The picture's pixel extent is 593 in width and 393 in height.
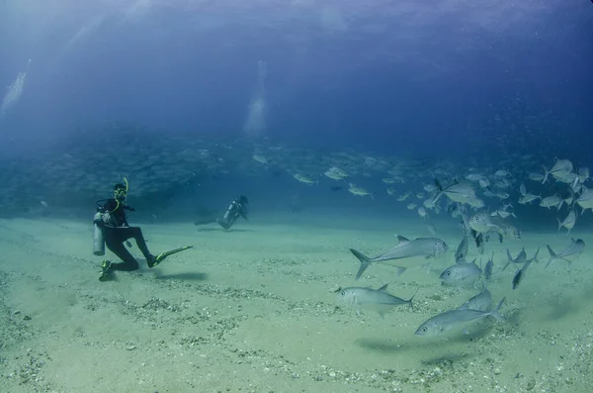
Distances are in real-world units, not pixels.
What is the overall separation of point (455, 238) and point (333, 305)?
11.8 m

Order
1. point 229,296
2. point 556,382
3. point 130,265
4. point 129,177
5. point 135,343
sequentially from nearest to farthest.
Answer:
point 556,382, point 135,343, point 229,296, point 130,265, point 129,177

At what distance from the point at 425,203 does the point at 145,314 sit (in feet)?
30.6

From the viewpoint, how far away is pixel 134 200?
21.1 metres

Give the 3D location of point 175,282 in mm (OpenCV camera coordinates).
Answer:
(-2414, 1715, 8016)

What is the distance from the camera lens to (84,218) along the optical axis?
63.7 ft

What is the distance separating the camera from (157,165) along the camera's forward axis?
68.8ft

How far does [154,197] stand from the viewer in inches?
853

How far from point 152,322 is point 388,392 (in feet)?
11.8

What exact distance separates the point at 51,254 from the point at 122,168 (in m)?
11.0

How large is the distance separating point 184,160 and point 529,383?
20.0 meters

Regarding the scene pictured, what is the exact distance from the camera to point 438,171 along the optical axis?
882 inches

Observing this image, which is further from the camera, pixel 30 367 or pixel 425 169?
pixel 425 169

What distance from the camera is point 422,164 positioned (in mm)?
23406

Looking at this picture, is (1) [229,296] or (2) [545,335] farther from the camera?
(1) [229,296]

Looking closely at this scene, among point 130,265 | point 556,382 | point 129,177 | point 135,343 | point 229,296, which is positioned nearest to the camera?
point 556,382

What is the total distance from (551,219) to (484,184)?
1011cm

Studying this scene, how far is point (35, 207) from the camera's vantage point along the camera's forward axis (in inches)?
858

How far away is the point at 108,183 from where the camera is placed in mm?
20109

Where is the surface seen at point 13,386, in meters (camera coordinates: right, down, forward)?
(-2.95, 1.98, 4.19)

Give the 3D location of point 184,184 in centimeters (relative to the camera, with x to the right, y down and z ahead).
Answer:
(-625, -66, 2241)

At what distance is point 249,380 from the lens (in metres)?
4.27

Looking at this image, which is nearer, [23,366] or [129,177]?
[23,366]
